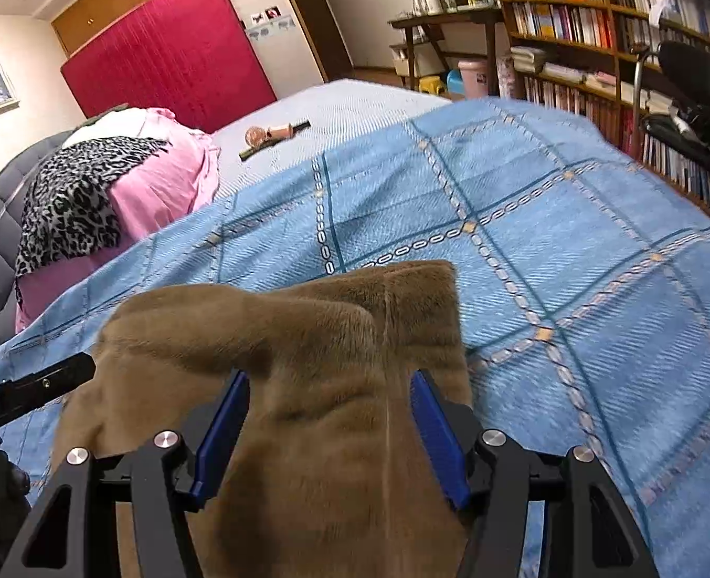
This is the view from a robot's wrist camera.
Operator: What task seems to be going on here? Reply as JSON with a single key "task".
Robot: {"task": "handling or folding a brown fuzzy cloth on a bed"}
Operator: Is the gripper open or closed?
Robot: It is open.
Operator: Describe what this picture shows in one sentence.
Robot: A two-fingered gripper with blue pads is held over a brown fuzzy cloth on a blue denim-patterned bedspread, with pink and leopard-print fabrics, a red panel and full bookshelves in the background.
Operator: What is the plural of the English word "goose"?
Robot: Geese
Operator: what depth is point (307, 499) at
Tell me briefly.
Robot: Roughly 3.8 inches from the viewpoint.
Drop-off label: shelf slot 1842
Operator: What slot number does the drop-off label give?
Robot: The label gives shelf slot 1842.
